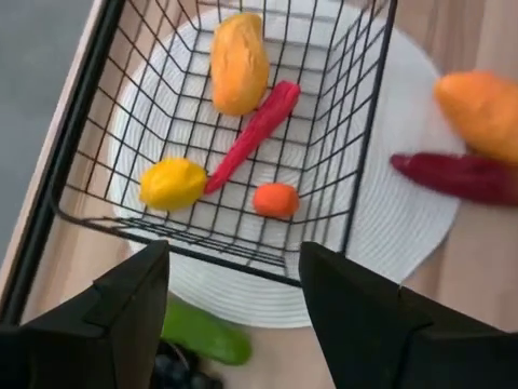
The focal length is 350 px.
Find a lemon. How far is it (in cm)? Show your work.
Location: (173, 183)
Edge pixels: (139, 182), (204, 186)
Size in the image = √((204 - 139)² + (186 - 182)²) = 65 px
Physical size ≈ 6.4 cm
Depth = focal length × physical size / size in the image = 350 × 6.4 / 65 = 34.5 cm
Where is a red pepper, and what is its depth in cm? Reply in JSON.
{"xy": [253, 132], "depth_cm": 34.4}
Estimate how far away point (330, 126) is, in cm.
36.3
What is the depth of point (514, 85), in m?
0.313
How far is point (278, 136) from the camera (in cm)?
36.6
